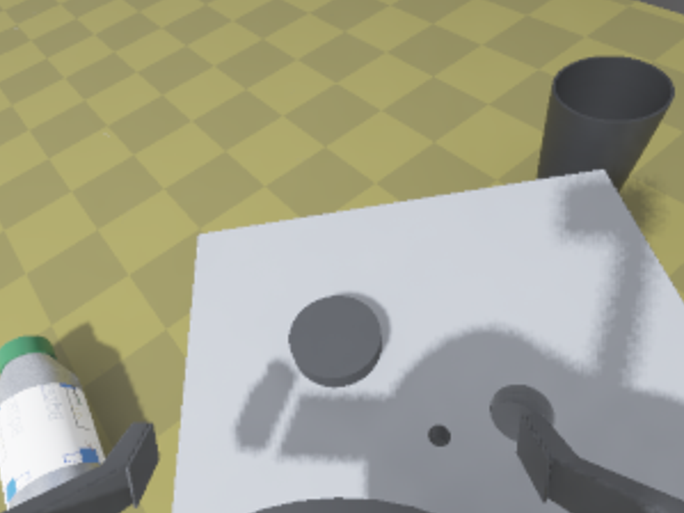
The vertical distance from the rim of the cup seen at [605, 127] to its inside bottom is 8.0 centimetres.
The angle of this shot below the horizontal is 52 degrees.
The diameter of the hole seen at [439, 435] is 0.9 centimetres.
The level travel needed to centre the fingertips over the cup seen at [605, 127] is 23.6 centimetres.
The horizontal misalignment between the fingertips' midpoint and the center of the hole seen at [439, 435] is 3.8 centimetres.
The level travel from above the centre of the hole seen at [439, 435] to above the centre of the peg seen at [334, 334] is 5.8 centimetres.
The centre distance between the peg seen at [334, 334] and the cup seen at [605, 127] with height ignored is 19.8 centimetres.
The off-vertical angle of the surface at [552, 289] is 90 degrees.
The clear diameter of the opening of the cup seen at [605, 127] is 5.4 centimetres.
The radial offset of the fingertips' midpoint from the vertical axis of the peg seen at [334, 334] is 5.7 centimetres.
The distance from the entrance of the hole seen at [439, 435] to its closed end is 1.6 centimetres.
